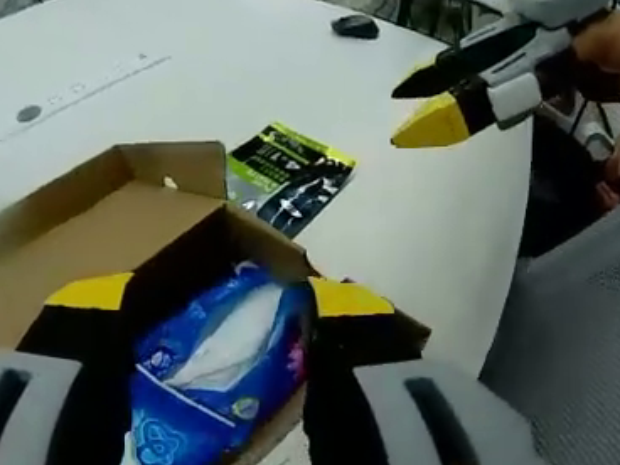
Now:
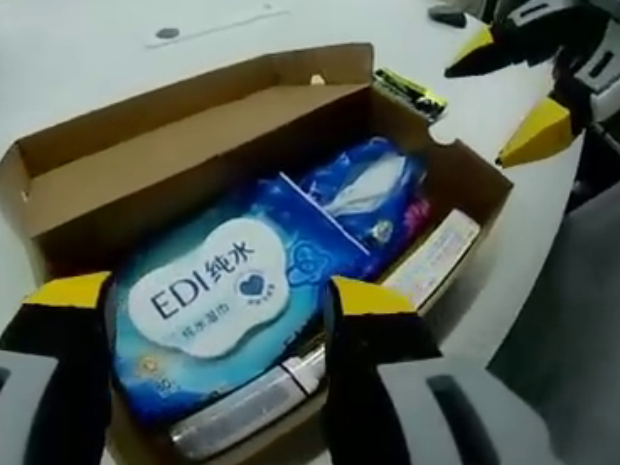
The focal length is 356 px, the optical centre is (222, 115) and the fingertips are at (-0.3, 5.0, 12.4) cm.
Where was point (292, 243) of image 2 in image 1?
[140, 420]
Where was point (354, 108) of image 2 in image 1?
[209, 230]
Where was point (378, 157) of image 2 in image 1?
[244, 297]
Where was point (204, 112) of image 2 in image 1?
[53, 231]
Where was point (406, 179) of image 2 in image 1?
[280, 329]
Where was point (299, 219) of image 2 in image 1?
[141, 396]
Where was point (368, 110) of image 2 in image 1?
[226, 233]
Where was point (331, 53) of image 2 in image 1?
[180, 150]
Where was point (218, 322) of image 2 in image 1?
out of view
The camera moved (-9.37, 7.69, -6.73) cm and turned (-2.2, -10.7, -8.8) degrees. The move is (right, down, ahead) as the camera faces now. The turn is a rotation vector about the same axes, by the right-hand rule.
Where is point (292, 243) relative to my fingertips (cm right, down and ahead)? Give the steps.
In image 1: (140, 420)
Lens distortion: too large to triangulate
Depth by eye: about 22.9 cm
Right of the camera: about 4.7 cm
Down from the camera: about 8.7 cm
From the fingertips = (right, down, depth) - fingertips = (4.7, 8.7, 22.9) - (-0.3, 5.0, 12.4) = (5.0, 3.7, 10.5) cm
Between the fingers? no
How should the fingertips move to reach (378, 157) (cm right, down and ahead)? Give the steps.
In image 1: (244, 297)
Lens distortion: too large to triangulate
Depth by eye: about 27.4 cm
Right of the camera: about 12.9 cm
Down from the camera: about 3.4 cm
From the fingertips = (right, down, depth) - fingertips = (12.9, 3.4, 27.4) - (-0.3, 5.0, 12.4) = (13.2, -1.6, 15.0) cm
Between the fingers? no
